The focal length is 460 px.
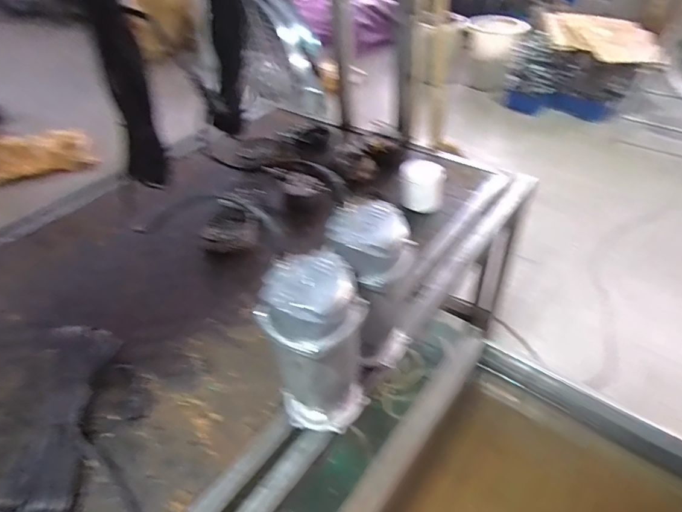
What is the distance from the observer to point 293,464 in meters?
0.73

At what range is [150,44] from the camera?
673 millimetres

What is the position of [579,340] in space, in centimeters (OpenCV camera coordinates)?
(103.0, 36.4, 190.0)

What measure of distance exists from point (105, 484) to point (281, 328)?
433mm

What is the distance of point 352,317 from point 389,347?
0.27 metres

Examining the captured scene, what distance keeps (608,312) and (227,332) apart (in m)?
1.73

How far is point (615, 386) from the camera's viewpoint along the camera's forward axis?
1795 mm

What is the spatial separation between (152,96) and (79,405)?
58.3 cm

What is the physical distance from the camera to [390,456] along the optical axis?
71.8cm

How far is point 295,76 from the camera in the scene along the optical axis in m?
2.42

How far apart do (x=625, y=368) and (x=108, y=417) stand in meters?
1.87

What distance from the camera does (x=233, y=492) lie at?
0.72 m

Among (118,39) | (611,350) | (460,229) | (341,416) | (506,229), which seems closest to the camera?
(118,39)

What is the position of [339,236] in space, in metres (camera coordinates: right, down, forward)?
(0.000, -0.030, 0.689)

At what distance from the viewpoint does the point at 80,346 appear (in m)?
0.92

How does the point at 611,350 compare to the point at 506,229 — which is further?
the point at 611,350

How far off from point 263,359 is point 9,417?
0.46 meters

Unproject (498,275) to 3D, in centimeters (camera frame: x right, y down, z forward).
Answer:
(56.1, 6.7, 158.3)

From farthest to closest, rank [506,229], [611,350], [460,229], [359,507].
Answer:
1. [611,350]
2. [506,229]
3. [460,229]
4. [359,507]

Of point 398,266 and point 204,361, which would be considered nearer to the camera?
point 398,266

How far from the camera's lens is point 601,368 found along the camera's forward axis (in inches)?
71.99

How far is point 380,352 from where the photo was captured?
877 mm
